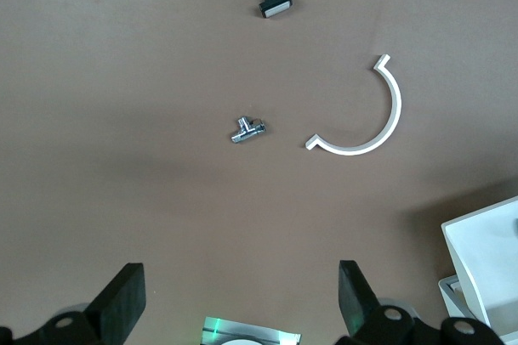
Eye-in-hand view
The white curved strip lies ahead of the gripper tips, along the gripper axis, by 15 inches.
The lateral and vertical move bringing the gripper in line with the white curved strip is 4 inches right and 1 inch up.
